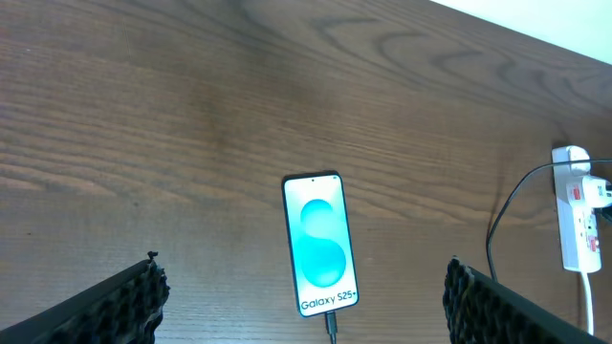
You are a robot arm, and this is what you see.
Operator: At what distance from the camera does the phone at <313, 190> appear? Use mm. Return JSON.
Robot: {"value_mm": 369}
